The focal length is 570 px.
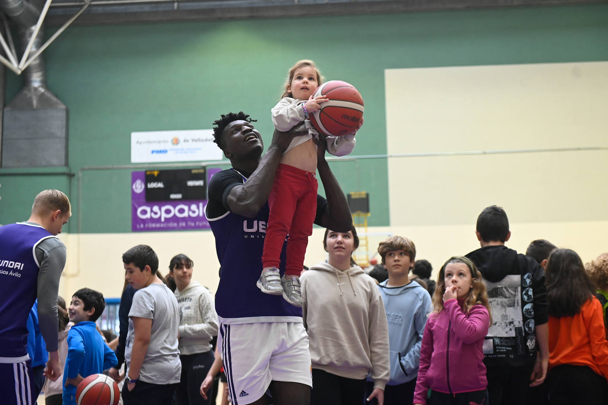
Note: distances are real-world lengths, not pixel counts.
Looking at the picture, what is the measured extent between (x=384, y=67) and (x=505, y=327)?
25.4ft

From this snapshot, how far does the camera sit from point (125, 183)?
34.5 ft

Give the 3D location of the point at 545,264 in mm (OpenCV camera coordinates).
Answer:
(2028, 520, 4770)

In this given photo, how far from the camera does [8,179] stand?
416 inches

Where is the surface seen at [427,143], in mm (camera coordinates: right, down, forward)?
(2260, -1075, 10391)

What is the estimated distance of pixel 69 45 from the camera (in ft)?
36.6

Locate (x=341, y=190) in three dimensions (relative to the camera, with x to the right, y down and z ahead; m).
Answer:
(0.18, -0.06, 2.71)

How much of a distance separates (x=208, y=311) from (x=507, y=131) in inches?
281

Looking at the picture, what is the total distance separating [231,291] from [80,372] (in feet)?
8.43

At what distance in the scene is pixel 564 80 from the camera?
414 inches

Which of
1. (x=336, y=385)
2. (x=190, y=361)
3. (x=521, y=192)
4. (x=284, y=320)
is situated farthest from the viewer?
(x=521, y=192)

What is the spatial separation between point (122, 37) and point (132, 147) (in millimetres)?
2262

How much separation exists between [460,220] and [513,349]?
6265 millimetres

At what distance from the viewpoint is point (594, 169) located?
10.0 metres

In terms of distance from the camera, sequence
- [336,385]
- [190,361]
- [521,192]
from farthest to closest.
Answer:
[521,192]
[190,361]
[336,385]

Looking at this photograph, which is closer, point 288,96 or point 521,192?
point 288,96

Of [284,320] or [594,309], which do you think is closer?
[284,320]

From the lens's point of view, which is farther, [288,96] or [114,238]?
[114,238]

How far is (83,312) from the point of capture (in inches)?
175

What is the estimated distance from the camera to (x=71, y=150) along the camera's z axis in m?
10.8

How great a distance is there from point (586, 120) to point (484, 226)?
766 cm

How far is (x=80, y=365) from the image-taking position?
4219 millimetres

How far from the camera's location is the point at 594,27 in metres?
10.8
